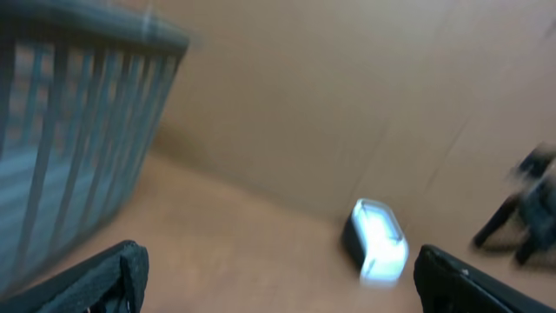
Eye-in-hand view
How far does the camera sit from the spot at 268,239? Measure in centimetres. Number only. 51.5
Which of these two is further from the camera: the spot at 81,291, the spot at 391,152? spot at 391,152
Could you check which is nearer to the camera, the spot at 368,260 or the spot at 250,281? spot at 250,281
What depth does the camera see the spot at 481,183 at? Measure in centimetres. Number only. 60.8
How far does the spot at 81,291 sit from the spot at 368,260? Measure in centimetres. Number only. 49.3
